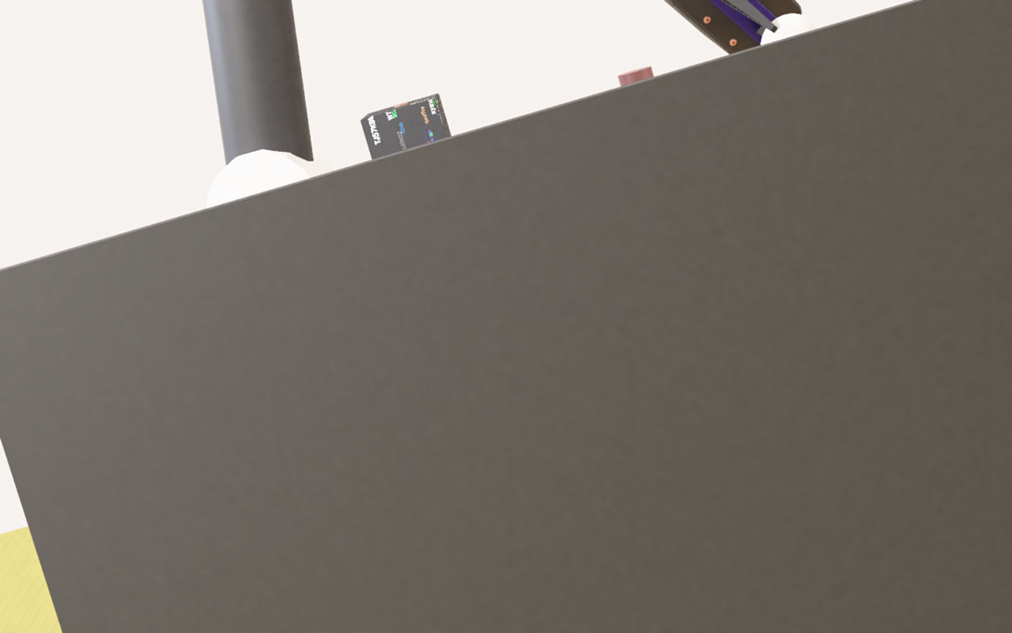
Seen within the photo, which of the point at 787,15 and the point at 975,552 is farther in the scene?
the point at 787,15

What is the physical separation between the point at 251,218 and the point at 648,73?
848 mm

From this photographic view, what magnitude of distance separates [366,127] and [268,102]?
40.4 cm

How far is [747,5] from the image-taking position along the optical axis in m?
1.90

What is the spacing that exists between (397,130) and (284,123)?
0.40 metres

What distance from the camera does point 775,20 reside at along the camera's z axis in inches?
75.13

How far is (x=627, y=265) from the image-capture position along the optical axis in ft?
5.29

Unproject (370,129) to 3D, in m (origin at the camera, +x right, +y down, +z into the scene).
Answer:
(-0.112, -0.154, 2.332)

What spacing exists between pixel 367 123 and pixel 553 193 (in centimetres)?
74.4

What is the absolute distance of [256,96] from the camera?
1.93 metres

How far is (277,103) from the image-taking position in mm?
1934

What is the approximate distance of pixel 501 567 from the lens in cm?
163.2

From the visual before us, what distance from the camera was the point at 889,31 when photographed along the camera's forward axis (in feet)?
5.25

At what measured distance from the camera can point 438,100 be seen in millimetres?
2370

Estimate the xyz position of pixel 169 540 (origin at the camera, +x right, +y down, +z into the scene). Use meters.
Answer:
(-0.193, 0.129, 1.624)

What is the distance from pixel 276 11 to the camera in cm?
192.9

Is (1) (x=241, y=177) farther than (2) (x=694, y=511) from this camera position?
Yes

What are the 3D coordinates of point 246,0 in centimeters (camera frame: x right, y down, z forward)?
(-17.6, -21.4, 192.0)

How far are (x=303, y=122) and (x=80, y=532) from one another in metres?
0.43

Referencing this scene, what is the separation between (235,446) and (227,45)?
40.5cm
